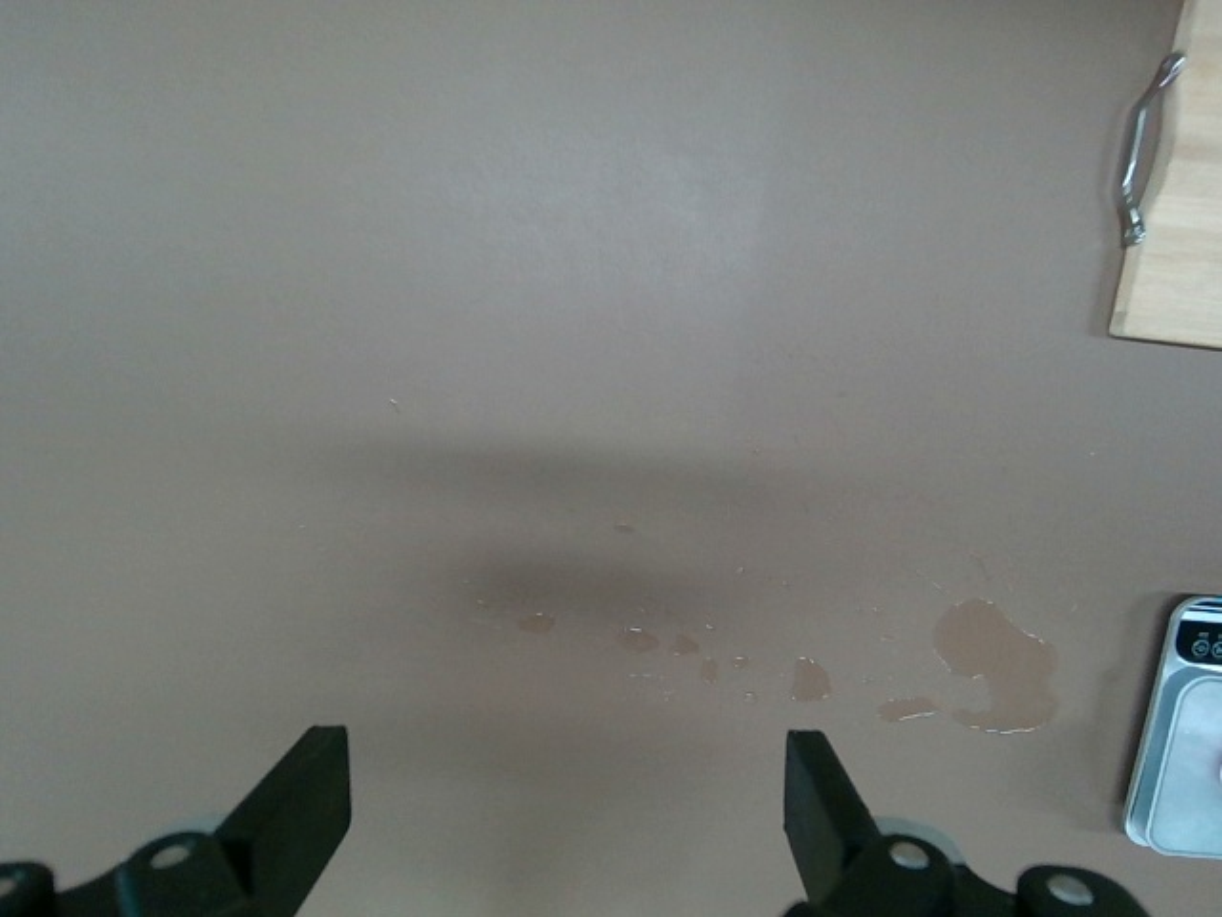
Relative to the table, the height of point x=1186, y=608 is 2.1 cm.
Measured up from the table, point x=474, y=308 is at 0.0 cm.
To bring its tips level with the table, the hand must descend 36.1 cm.
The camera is 50.9 cm above the table.
